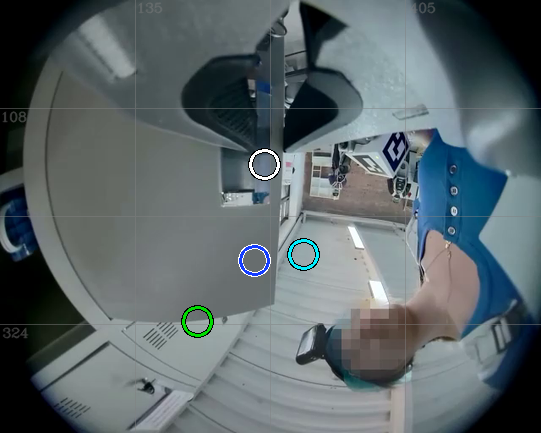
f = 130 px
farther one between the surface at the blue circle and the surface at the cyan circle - the surface at the cyan circle
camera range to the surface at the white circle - 11.0 centimetres
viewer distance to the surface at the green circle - 24.5 centimetres
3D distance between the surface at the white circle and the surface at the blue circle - 9.6 centimetres
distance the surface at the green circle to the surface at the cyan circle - 280.6 centimetres
